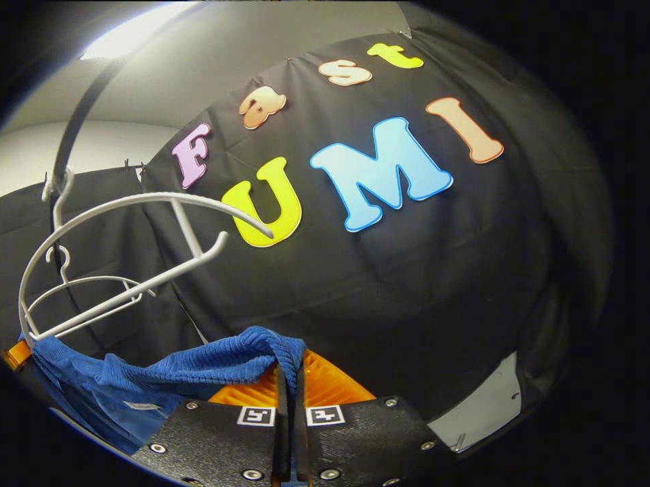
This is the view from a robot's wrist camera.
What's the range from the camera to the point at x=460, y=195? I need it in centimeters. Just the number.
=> 50.3
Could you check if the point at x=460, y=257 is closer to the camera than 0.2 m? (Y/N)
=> N
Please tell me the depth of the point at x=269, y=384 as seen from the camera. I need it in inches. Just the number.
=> 3.5
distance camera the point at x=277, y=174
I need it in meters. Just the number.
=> 0.680
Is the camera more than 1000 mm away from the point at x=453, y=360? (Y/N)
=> N
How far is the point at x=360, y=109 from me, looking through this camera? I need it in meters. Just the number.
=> 0.573
